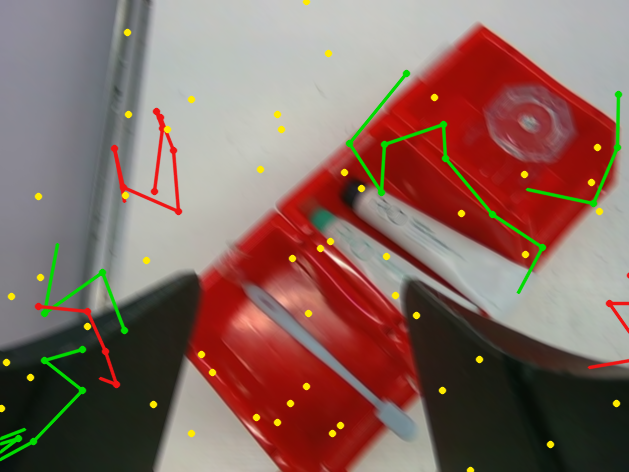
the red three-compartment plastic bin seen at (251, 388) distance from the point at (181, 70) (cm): 34
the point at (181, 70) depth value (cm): 42
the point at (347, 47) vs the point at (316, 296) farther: point at (347, 47)
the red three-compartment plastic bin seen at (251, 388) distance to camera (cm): 31
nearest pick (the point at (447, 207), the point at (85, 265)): point at (447, 207)
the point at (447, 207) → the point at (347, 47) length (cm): 22
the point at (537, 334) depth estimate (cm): 34
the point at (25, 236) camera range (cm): 35
